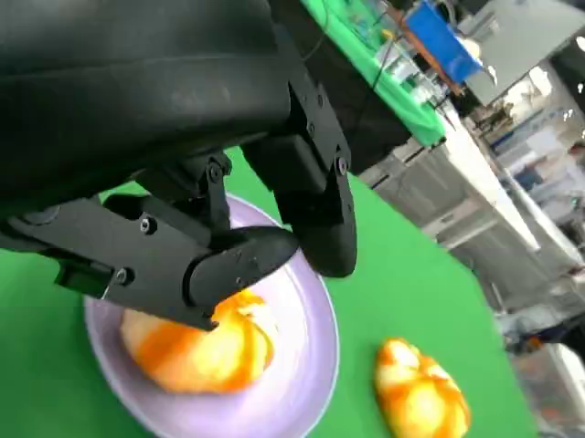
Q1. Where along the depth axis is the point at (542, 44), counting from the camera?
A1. 1.20 metres

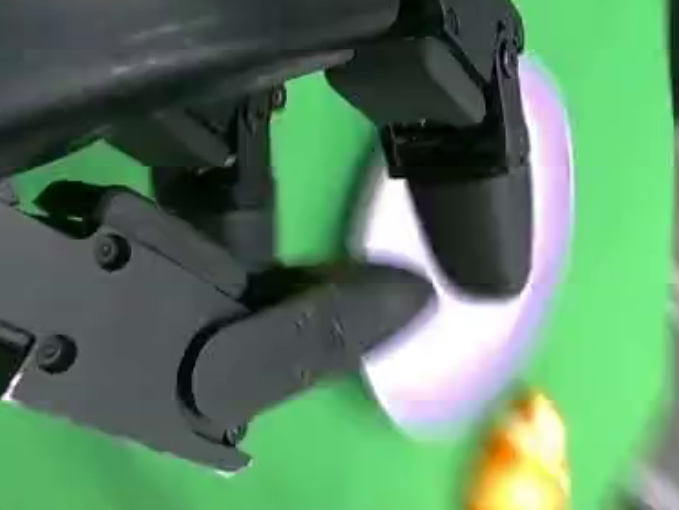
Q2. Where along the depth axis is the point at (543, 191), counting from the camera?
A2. 0.43 metres

